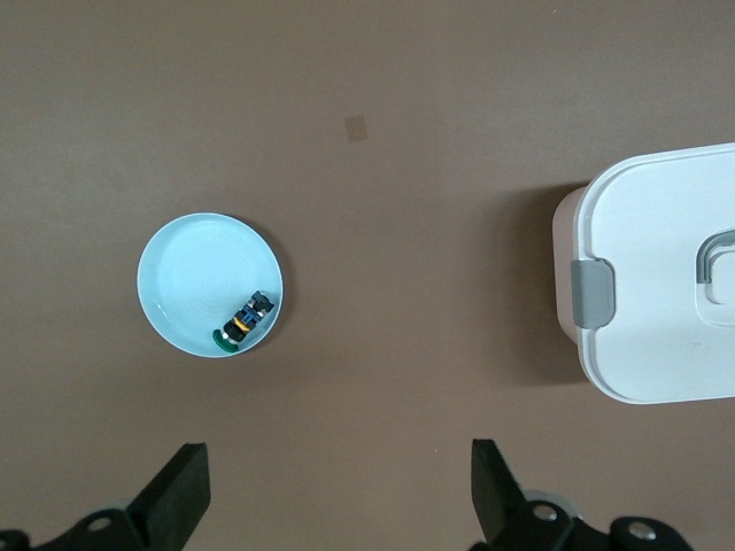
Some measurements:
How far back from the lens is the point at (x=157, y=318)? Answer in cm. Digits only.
57.8
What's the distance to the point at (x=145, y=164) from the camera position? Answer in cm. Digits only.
55.1
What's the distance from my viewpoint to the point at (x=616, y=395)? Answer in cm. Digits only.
43.2
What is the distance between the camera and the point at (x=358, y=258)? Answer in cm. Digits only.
56.2
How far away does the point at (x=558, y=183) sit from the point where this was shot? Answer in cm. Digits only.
53.9
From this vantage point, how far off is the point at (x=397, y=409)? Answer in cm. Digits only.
59.4
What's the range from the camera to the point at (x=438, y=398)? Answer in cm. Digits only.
58.9
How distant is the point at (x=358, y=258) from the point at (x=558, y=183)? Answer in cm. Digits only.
26.1
